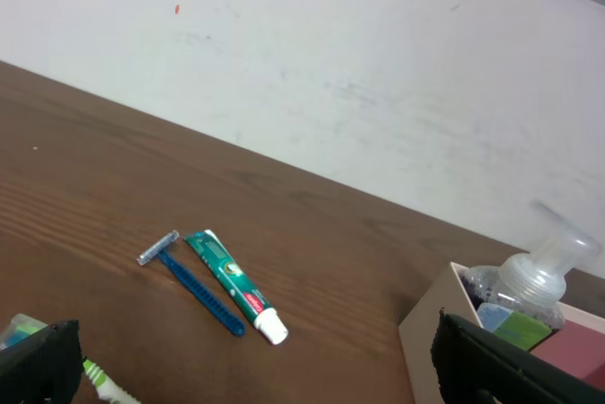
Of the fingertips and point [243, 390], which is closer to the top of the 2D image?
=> The fingertips.
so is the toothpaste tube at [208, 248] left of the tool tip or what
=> Yes.
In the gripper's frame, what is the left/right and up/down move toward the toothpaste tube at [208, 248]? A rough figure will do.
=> Left 0.04 metres; down 0.12 metres.
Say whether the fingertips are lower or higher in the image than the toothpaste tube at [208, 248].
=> Lower.
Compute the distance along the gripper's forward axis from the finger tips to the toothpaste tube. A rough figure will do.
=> Roughly 0.23 metres.
